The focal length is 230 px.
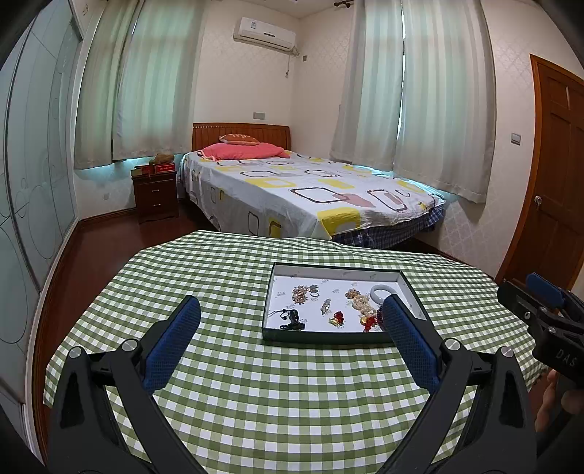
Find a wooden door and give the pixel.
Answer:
(555, 182)

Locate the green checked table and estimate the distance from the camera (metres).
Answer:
(256, 382), 0.282 metres

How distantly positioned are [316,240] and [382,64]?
6.596ft

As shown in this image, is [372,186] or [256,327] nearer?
[256,327]

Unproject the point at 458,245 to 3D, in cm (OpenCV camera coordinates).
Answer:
(141.3, 9.0, 153.6)

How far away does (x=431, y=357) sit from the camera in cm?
6.4

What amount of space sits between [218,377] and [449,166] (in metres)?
1.934

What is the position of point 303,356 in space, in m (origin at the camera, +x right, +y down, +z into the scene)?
(0.017, 0.201, 0.337)

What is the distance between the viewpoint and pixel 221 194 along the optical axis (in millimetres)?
1338

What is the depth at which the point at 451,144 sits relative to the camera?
1342mm

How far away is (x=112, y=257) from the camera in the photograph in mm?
1307

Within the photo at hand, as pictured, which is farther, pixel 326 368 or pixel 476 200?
pixel 476 200

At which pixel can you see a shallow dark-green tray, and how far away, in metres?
(324, 338), 0.352 metres

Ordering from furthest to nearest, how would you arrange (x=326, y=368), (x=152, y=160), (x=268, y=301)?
(x=152, y=160)
(x=268, y=301)
(x=326, y=368)

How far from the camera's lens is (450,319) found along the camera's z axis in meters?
0.410

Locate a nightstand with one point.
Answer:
[154, 193]

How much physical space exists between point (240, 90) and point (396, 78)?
1.825 meters

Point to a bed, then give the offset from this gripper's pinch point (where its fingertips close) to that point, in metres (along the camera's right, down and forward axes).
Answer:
(310,197), offset (0.075, -0.198, 0.826)

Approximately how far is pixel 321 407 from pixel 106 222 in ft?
8.496

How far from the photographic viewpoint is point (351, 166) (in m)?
2.233

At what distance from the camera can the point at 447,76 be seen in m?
1.127

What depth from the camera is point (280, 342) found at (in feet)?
1.183
